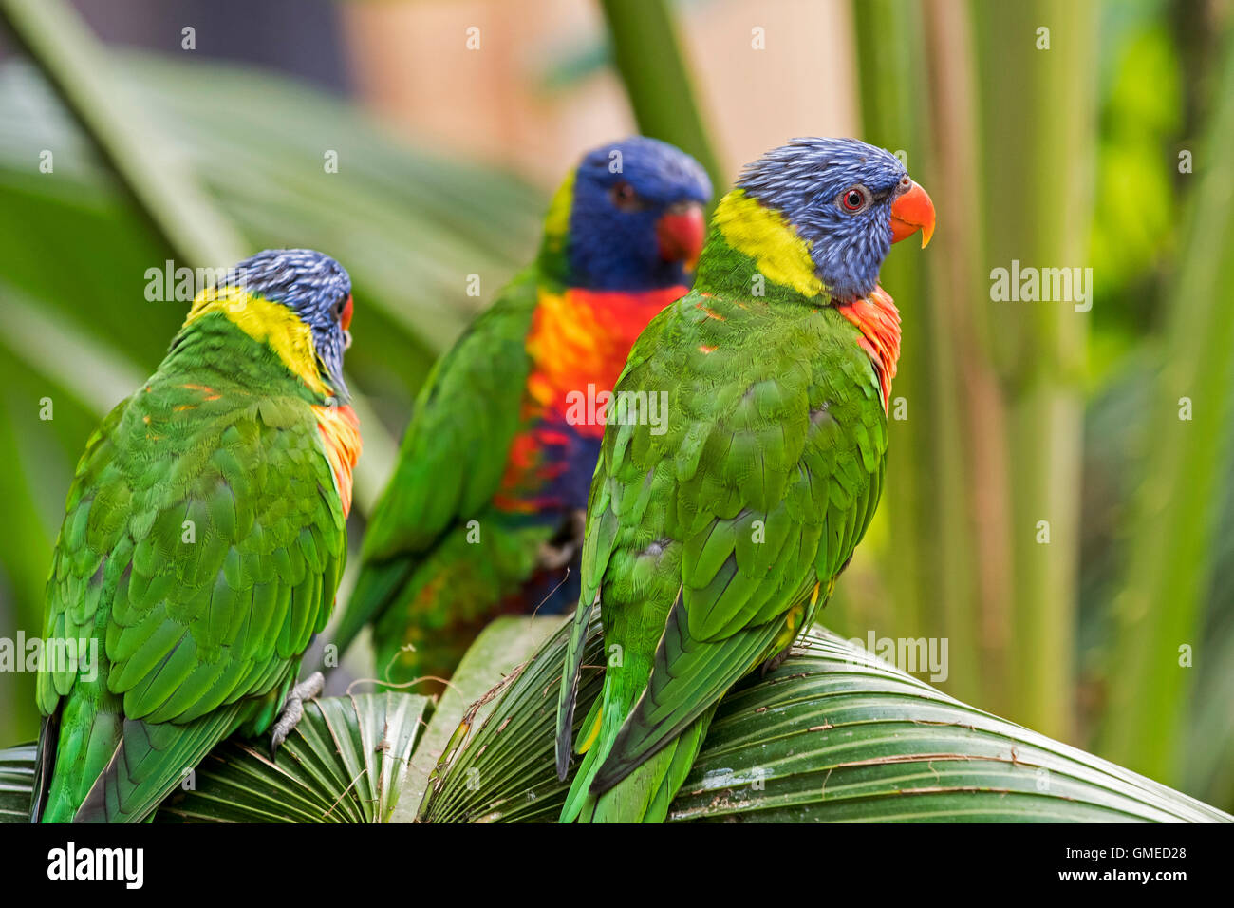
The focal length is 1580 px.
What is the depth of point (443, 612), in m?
0.703
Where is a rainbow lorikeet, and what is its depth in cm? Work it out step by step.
Position in the image: (739, 464)
Edges: (606, 821), (858, 143)
Size in pixels = sqrt((858 - 606)^2 + (821 - 143)^2) = 723 px
True size ≈ 22.0 cm
Depth = focal length * true size / size in pixels = 1580 * 22.0 / 723 = 48.1 cm
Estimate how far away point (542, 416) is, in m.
0.705
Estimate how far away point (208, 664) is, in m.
0.493
